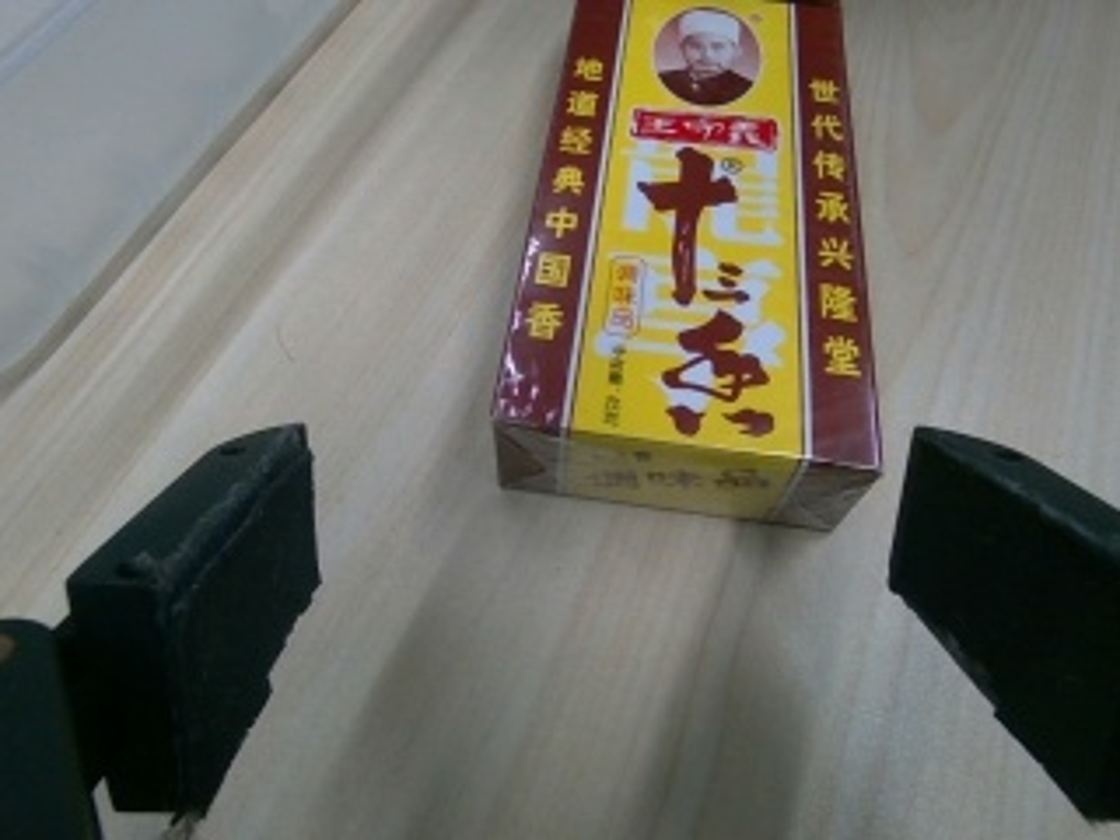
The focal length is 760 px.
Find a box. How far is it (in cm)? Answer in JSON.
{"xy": [684, 393], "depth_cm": 11.7}
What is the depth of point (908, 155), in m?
0.180
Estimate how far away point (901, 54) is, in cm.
19.8
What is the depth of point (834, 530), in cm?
13.3
